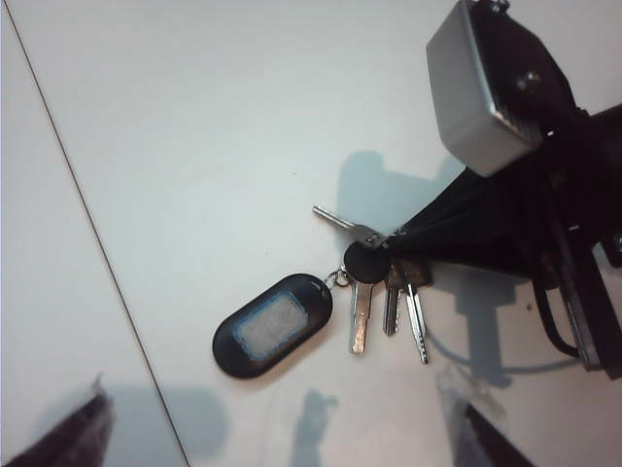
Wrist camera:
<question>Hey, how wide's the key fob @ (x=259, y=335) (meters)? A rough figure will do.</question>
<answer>~0.03 meters.</answer>
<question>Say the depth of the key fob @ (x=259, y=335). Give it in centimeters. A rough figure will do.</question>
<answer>~22 centimeters.</answer>
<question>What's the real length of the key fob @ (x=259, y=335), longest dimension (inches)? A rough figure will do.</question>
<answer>~3 inches.</answer>
